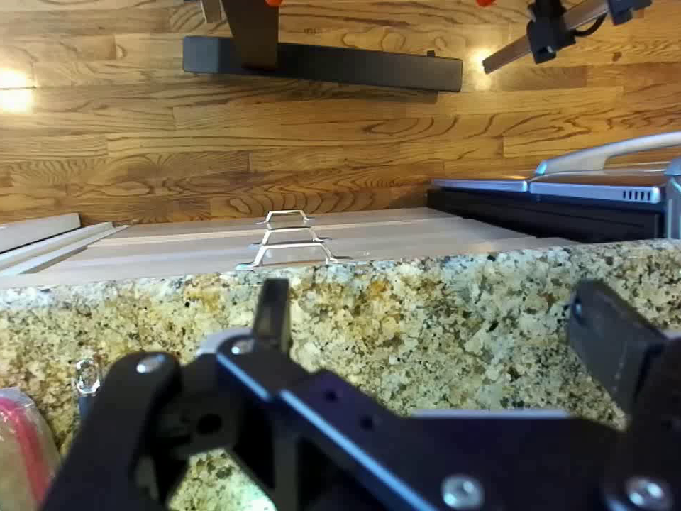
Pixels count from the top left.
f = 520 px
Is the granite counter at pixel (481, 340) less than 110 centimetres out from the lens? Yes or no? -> Yes
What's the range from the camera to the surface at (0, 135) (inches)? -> 47.0 inches.
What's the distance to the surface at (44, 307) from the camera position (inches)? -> 17.4 inches.
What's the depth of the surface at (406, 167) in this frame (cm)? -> Somewhere near 133.4 centimetres.
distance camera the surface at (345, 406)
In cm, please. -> It's 9.0 centimetres away.
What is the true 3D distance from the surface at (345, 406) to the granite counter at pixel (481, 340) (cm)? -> Around 42.8 centimetres.
